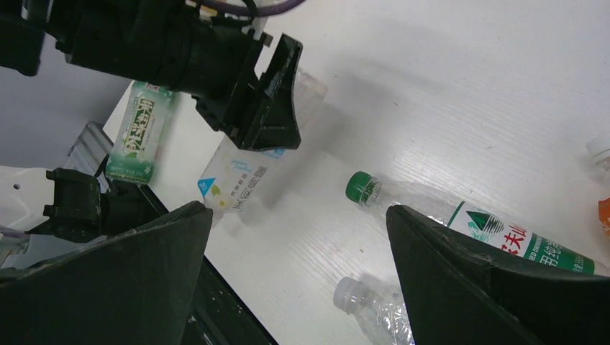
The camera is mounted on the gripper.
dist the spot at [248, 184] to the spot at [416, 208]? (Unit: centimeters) 19.3 centimeters
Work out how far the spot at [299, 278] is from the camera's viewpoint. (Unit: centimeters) 35.9 centimeters
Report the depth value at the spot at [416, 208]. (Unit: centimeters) 31.8 centimeters
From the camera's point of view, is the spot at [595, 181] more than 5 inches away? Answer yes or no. Yes
